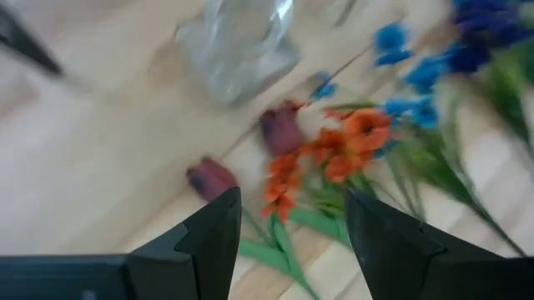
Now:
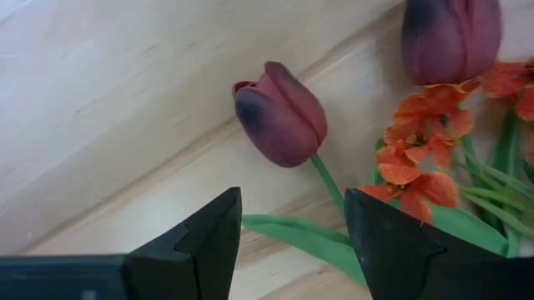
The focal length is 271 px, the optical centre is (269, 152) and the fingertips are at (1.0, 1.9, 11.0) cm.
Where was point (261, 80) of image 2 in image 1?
[200, 166]
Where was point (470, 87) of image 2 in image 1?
[297, 154]
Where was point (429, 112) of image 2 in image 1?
[281, 168]
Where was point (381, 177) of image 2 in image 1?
[266, 201]
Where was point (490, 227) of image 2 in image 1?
[327, 219]
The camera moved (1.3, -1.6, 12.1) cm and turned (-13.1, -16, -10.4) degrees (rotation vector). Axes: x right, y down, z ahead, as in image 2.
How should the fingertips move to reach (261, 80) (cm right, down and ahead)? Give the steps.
Same point in image 1: (200, 166)
Lens distortion: small, but the parallax is too slight for a reliable depth
Estimated depth ≈ 11.5 cm
Right of the camera = (x - centre x) · depth / focal length = (261 - 269) · 11.5 / 271 = -0.3 cm
Down from the camera = (y - centre y) · depth / focal length = (80 - 152) · 11.5 / 271 = -3.1 cm
Offset = (right, down, depth) - fingertips = (-0.3, -3.1, 11.5) - (1.0, 1.9, 11.0) = (-1.3, -5.0, 0.5) cm
Would the fingertips close on that exact spot? no
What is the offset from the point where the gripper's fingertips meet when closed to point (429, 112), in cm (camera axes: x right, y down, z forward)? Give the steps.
Same point in image 1: (281, 168)
Lens distortion: small
Corrected for the turn = (281, 168) rotated by (13.1, 16, 10.4) degrees = (363, 114)
Shift in x = 363 - 429 = -66 px
Pixels from centre = 363 - 269 = 94 px
Depth = (focal length · move right - pixels from centre · move ahead) / shift = (271 · 1.3 - 94 · 12.1) / (-66) = (352.3 - 1137.4) / (-66) = -785.1 / (-66) = 11.9 cm
Right of the camera = (x - centre x) · depth / focal length = (429 - 269) · 11.9 / 271 = 7.0 cm
Down from the camera = (y - centre y) · depth / focal length = (112 - 152) · 11.9 / 271 = -1.8 cm
Offset = (right, down, depth) - fingertips = (7.0, -1.8, 11.9) - (1.0, 1.9, 11.0) = (6.0, -3.7, 0.9) cm
Would the fingertips close on that exact spot? no
